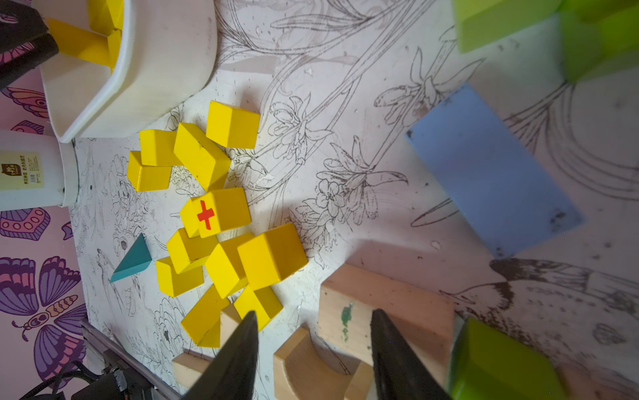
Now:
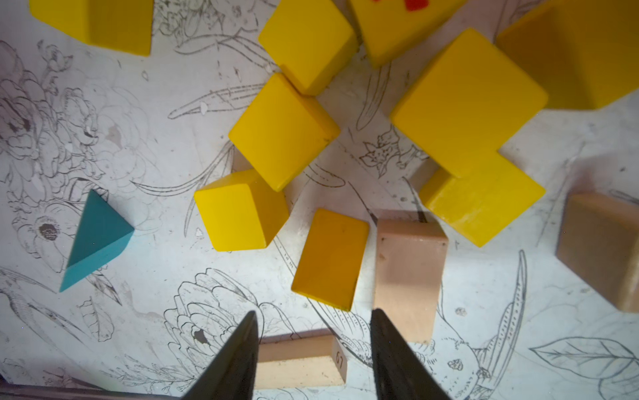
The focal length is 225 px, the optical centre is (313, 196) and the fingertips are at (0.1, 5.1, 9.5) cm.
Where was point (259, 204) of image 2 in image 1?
[174, 275]
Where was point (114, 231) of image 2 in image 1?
[142, 258]
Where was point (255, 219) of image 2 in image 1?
[171, 283]
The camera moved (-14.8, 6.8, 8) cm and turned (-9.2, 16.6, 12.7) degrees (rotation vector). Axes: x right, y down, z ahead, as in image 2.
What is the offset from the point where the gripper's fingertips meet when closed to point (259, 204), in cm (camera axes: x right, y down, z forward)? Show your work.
Match in image 1: (174, 275)
Lens distortion: small
Without the rotation = (174, 275) rotated by (9.2, -16.6, -12.7) degrees = (98, 292)
Shift in x = 98 - 259 = -161 px
Pixels from centre = 98 - 313 = -215 px
Depth = (focal length * move right - pixels from centre * move ahead) / shift = (225 * (-14.8) - (-215) * 8) / (-161) = (-3330 - (-1720)) / (-161) = -1610 / (-161) = 10.0 cm
Right of the camera = (x - centre x) * depth / focal length = (259 - 313) * 10.0 / 225 = -2.4 cm
Down from the camera = (y - centre y) * depth / focal length = (204 - 196) * 10.0 / 225 = 0.4 cm
From the fingertips = (right, down, depth) - fingertips = (-2.4, 0.4, 10.0) - (0.1, 5.1, 9.5) = (-2.5, -4.7, 0.5) cm
Would the fingertips close on that exact spot? no
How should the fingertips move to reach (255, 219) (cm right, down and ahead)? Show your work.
Match in image 1: (171, 283)
Lens distortion: small
Without the rotation = (171, 283) rotated by (9.2, -16.6, -12.7) degrees = (98, 301)
Shift in x = 98 - 255 = -157 px
Pixels from centre = 98 - 313 = -215 px
Depth = (focal length * move right - pixels from centre * move ahead) / shift = (225 * (-14.8) - (-215) * 8) / (-157) = (-3330 - (-1720)) / (-157) = -1610 / (-157) = 10.3 cm
Right of the camera = (x - centre x) * depth / focal length = (255 - 313) * 10.3 / 225 = -2.7 cm
Down from the camera = (y - centre y) * depth / focal length = (219 - 196) * 10.3 / 225 = 1.1 cm
From the fingertips = (right, down, depth) - fingertips = (-2.7, 1.1, 10.3) - (0.1, 5.1, 9.5) = (-2.8, -4.0, 0.8) cm
Would the fingertips close on that exact spot? no
